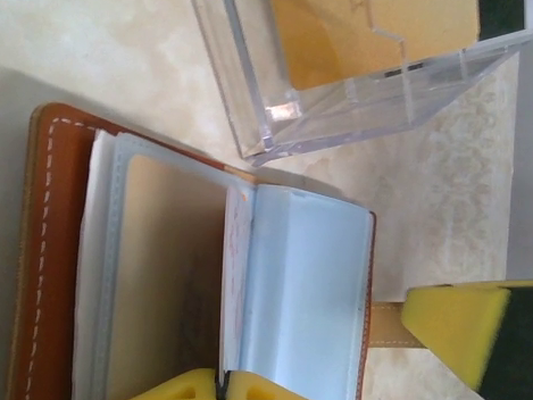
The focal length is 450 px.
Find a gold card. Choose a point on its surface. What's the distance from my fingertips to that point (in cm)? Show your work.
Where the fingertips would meet: at (221, 395), depth: about 9.4 cm
Gold card: at (342, 13), depth: about 12.7 cm
Ahead = object depth - fingertip depth = 12.7 - 9.4 = 3.3 cm
Right of the fingertips: about 3.5 cm
Down from the fingertips: about -9.7 cm
Total distance = sqrt(ahead^2 + right^2 + down^2) = sqrt(3.3^2 + 3.5^2 + (-9.7)^2) = 10.8 cm
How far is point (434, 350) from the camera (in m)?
0.160
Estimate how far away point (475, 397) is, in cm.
40.8
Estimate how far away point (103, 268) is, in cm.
8.9
